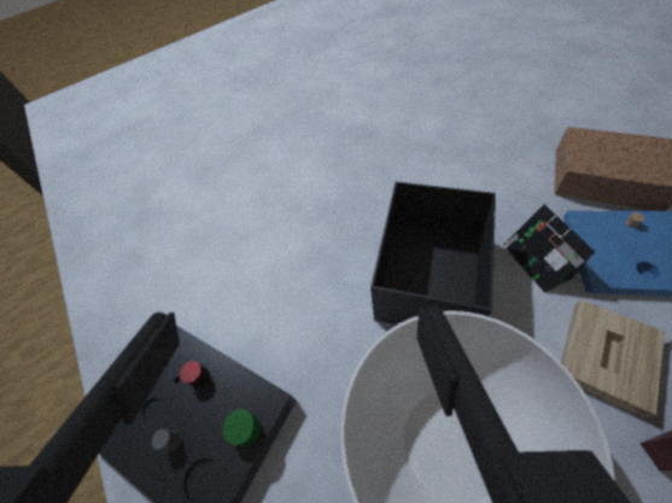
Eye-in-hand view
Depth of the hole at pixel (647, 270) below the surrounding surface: 1.1 centimetres
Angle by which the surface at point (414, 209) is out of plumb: 0°
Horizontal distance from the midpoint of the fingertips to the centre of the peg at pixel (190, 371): 14.4 centimetres
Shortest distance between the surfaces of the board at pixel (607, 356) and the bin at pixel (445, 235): 7.0 centimetres
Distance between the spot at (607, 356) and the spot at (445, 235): 17.7 centimetres
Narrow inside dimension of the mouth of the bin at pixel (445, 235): 9.1 centimetres
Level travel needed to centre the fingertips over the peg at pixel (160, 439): 15.0 centimetres
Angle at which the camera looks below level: 58°
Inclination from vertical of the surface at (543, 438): 42°
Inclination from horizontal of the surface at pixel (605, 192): 90°
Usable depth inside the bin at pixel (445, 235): 7.1 centimetres
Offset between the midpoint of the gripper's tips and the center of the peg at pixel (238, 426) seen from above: 9.0 centimetres
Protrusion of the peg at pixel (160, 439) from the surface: 2.1 centimetres
